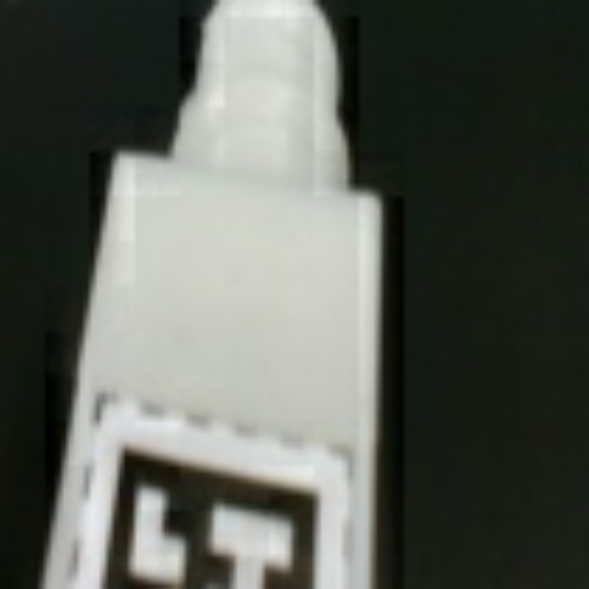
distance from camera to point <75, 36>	15.1 centimetres
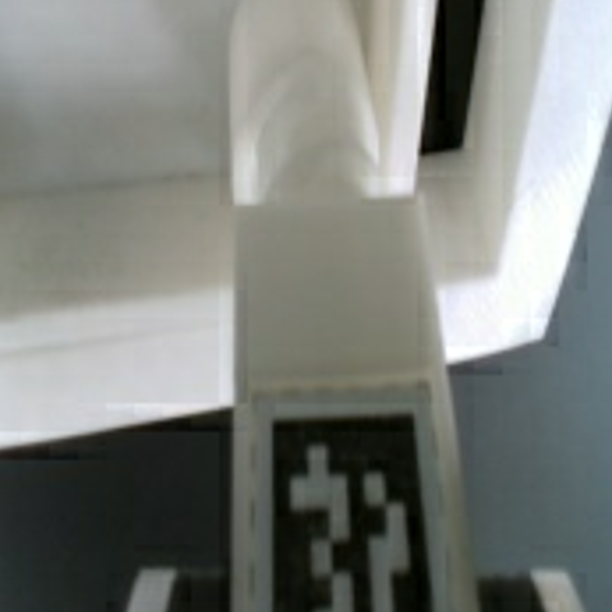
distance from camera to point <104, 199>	14.8 centimetres
